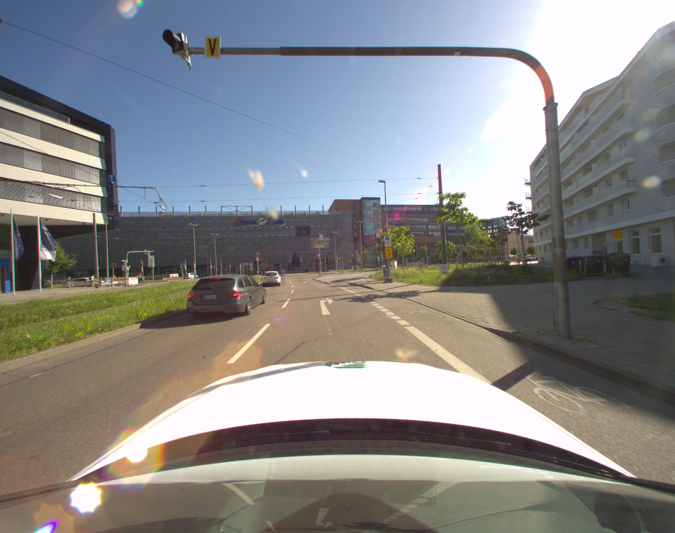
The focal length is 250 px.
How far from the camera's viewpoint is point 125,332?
6.46 m

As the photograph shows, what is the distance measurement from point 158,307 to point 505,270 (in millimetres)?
18617

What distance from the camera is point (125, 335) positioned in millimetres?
6107

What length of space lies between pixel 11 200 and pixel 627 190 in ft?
202

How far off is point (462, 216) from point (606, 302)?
10373 millimetres

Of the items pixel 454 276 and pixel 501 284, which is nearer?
pixel 501 284

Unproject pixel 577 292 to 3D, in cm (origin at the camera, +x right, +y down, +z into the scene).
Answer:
(849, 99, 913)

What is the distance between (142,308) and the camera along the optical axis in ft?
26.9

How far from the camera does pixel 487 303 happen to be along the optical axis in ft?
27.7

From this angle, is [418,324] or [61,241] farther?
[61,241]

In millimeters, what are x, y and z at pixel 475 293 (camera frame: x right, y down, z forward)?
(5812, 1210, 10990)

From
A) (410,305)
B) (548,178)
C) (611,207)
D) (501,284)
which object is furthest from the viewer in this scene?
(611,207)

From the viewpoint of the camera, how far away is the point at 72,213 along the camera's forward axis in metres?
30.9

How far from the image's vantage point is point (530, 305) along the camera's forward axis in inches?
297

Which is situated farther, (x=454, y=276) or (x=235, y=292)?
(x=454, y=276)

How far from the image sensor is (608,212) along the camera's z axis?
27999 mm

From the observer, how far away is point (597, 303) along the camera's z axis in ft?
23.4

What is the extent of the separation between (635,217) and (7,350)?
39.2 meters

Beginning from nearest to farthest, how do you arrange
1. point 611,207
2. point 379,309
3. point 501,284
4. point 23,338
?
point 23,338
point 379,309
point 501,284
point 611,207

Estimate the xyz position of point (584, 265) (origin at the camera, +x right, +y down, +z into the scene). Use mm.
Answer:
(15176, 38, 15828)

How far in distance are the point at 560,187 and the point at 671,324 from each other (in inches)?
133

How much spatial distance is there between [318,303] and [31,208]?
38.3m

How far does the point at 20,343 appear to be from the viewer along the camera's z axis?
4991mm
